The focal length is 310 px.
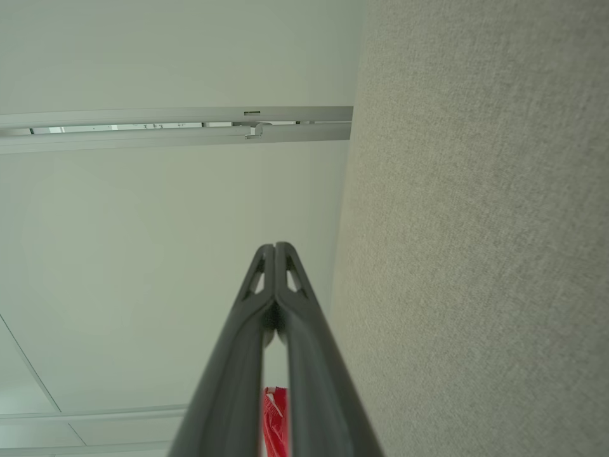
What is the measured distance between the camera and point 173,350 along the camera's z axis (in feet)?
3.09

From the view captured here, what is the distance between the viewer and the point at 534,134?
156mm

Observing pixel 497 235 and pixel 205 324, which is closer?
pixel 497 235

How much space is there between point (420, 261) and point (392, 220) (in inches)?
2.15

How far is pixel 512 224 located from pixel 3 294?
111.7cm

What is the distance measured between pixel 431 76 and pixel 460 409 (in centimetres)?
22.7

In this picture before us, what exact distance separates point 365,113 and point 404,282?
20.3 centimetres

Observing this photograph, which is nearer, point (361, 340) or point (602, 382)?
point (602, 382)

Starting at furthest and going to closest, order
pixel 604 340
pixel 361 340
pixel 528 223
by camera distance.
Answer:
pixel 361 340 > pixel 528 223 > pixel 604 340

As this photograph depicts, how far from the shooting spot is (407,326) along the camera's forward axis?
271 millimetres

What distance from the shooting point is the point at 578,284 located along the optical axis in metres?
0.14

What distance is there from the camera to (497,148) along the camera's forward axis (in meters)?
0.18

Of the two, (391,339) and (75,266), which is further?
(75,266)

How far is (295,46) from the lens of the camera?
0.62 meters

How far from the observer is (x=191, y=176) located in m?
0.70

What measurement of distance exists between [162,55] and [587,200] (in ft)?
2.26

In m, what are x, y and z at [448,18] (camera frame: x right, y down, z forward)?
(0.094, -0.136, 0.211)

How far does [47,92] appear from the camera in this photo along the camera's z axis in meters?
0.58

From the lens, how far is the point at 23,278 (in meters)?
0.74

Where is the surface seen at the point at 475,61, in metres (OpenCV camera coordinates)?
(0.098, -0.096, 0.189)

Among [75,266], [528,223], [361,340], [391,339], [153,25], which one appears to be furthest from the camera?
[75,266]

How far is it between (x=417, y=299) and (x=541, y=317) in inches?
4.05

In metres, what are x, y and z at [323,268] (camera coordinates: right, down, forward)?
(0.053, 0.112, 0.888)
